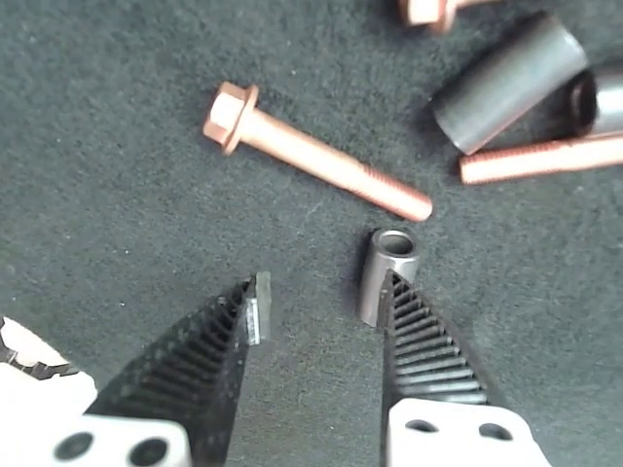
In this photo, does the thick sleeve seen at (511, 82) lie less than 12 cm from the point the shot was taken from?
yes
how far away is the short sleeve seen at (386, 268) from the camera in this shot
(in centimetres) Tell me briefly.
About 13.5 cm.
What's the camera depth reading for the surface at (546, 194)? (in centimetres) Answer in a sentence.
It's roughly 12.4 cm from the lens.
